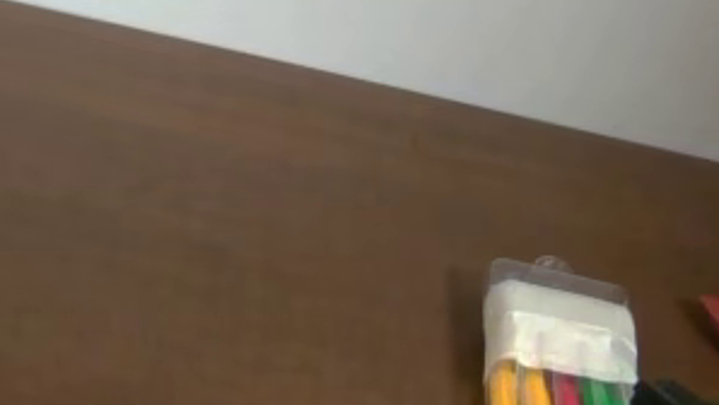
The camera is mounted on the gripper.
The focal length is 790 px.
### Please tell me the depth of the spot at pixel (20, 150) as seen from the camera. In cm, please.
The spot at pixel (20, 150) sits about 42.2 cm away.

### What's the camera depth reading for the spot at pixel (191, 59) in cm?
I'd estimate 58.3 cm.

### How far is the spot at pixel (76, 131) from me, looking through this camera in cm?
It's roughly 45.4 cm from the lens.

